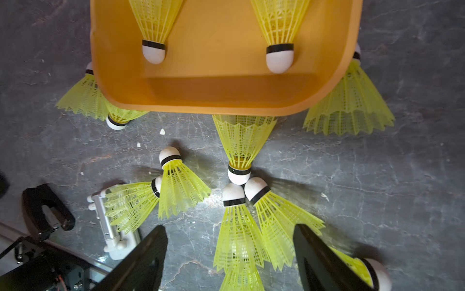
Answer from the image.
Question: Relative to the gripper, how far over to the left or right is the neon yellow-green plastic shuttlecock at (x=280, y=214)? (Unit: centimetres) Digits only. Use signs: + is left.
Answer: -4.9

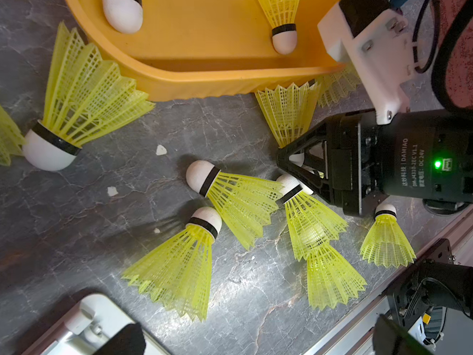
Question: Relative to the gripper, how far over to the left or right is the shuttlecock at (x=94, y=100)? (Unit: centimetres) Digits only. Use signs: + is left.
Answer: 10.0

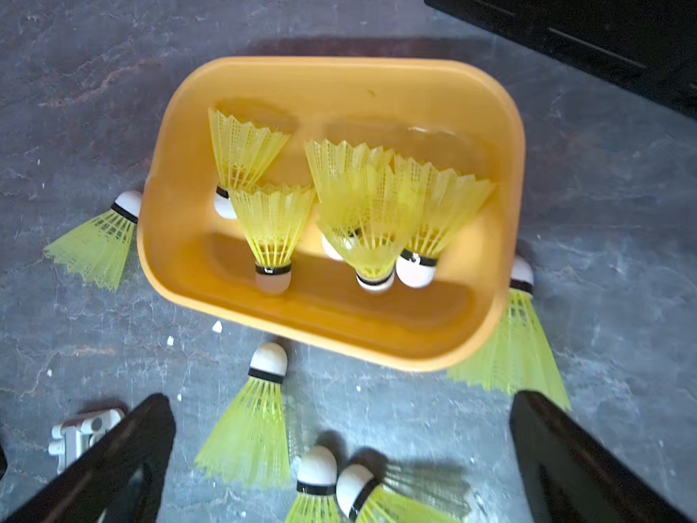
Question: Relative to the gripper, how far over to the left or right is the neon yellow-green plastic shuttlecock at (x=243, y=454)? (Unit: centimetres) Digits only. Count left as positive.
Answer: 6.3

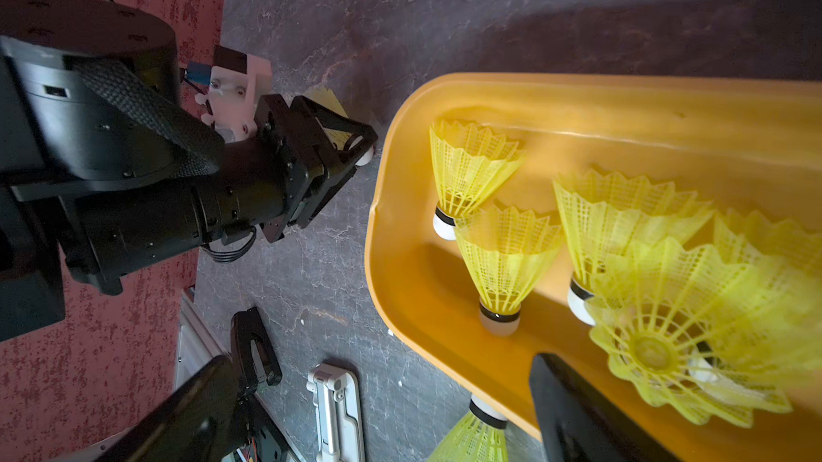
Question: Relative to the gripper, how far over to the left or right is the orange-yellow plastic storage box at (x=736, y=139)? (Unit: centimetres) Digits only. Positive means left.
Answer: -16.5

